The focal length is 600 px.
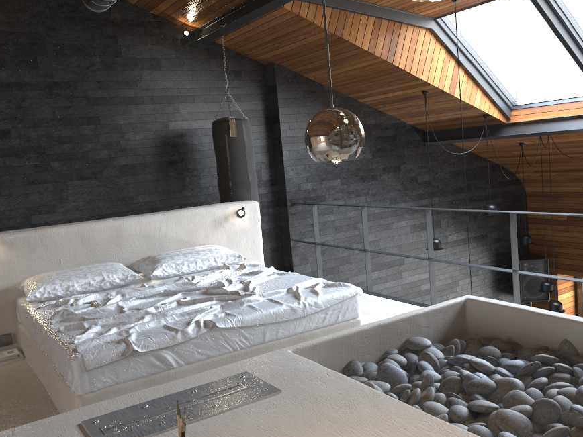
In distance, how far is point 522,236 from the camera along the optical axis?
8211 mm

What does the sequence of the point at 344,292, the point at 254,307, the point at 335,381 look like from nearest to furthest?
the point at 335,381
the point at 254,307
the point at 344,292

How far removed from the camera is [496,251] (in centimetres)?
951

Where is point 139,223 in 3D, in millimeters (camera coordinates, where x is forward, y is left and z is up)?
(5038, 1284, -40)

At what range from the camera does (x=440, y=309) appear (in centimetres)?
339

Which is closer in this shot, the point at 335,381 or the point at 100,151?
the point at 335,381

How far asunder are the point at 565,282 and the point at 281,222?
518 centimetres

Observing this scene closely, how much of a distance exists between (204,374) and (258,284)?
1570 mm

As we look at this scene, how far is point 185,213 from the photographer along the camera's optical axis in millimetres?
5257

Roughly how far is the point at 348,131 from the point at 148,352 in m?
2.12

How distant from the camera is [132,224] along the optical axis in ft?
16.4

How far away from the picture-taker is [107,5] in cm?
576

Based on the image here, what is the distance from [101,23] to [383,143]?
154 inches

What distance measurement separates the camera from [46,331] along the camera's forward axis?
3492 millimetres

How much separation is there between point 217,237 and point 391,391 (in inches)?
113

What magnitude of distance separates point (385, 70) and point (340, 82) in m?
0.88

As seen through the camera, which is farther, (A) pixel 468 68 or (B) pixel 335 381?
(A) pixel 468 68

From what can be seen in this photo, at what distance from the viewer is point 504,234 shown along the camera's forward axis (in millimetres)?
9608

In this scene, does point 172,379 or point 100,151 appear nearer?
point 172,379

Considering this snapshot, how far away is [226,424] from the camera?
212cm

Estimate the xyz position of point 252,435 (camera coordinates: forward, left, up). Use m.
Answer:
(2.03, 0.13, -0.74)

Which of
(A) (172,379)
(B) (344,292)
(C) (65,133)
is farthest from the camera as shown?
(C) (65,133)

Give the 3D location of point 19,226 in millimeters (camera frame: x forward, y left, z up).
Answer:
(5889, 2685, -80)
